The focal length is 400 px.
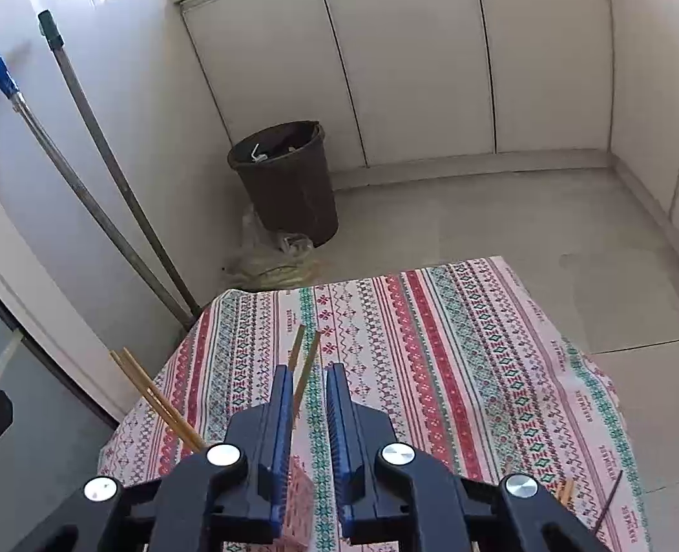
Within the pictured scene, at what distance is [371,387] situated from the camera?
0.429 m

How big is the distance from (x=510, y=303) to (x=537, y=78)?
82.1 cm

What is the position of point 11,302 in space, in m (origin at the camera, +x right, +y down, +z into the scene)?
(-0.374, 0.030, 0.342)

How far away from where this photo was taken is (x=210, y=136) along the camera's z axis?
106.2cm

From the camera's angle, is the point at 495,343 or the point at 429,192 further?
the point at 429,192

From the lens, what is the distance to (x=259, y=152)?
1062 millimetres

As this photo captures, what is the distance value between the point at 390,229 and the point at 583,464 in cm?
85.7

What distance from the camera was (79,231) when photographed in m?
0.566

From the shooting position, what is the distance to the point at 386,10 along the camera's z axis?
864mm

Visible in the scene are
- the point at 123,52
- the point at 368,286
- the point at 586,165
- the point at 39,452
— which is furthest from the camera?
the point at 586,165

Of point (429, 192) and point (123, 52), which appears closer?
point (123, 52)

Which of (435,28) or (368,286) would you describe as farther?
(435,28)

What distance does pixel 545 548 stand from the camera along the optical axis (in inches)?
2.04

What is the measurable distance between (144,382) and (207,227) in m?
0.803

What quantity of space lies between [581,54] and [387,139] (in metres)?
0.659

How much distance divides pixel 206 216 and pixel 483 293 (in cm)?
77.2

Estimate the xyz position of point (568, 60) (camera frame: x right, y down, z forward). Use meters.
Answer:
(0.660, -0.603, 0.866)

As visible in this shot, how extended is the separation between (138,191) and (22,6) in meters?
0.473

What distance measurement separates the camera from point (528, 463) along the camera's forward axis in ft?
1.074

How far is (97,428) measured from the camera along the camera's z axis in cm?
46.2

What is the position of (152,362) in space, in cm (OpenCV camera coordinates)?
(-37.6, 17.7, 73.1)

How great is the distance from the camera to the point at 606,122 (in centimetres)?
96.3

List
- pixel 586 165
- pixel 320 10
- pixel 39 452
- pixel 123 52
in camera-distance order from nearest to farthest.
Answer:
1. pixel 39 452
2. pixel 123 52
3. pixel 320 10
4. pixel 586 165
